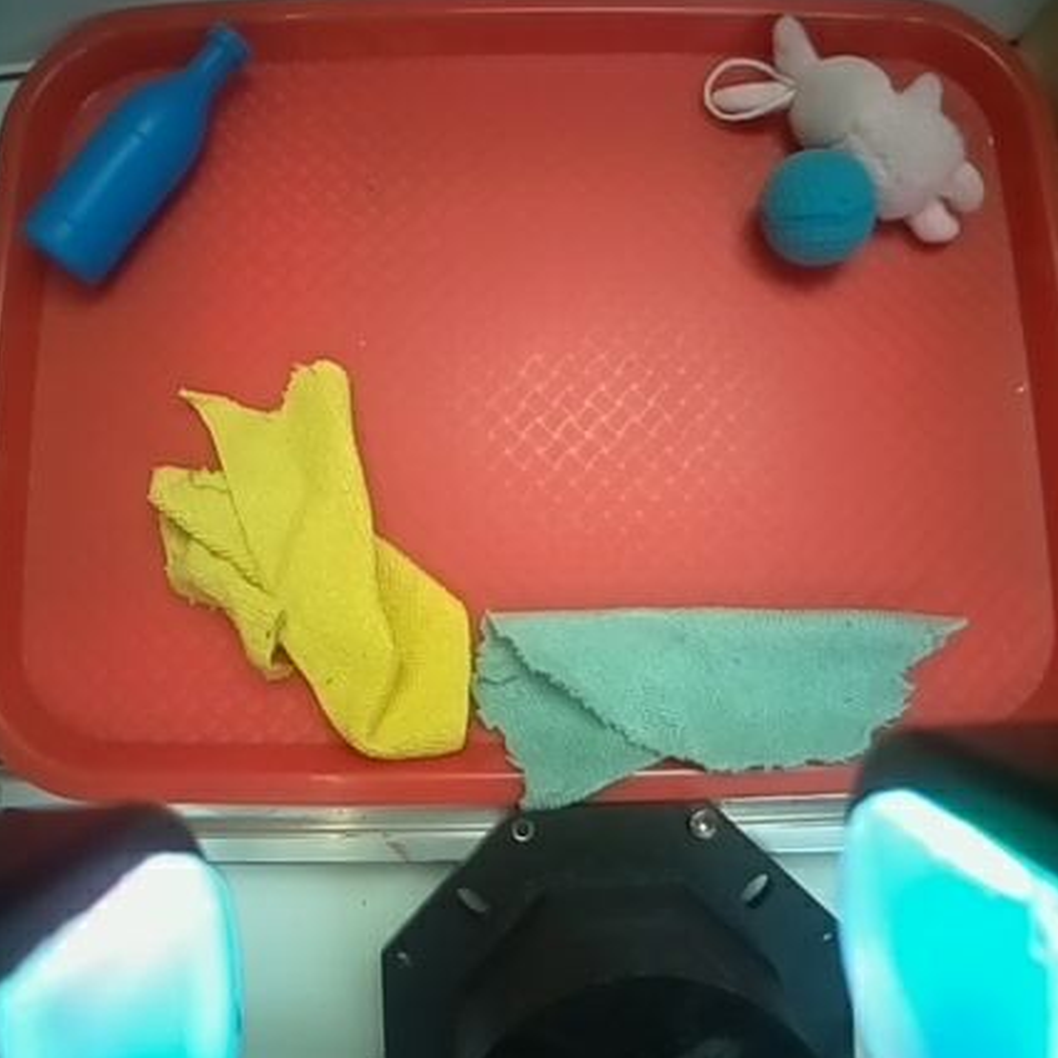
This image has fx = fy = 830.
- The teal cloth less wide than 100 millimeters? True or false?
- True.
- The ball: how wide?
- 40 millimeters.
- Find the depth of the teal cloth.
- 280 millimeters.
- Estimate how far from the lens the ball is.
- 280 millimeters.
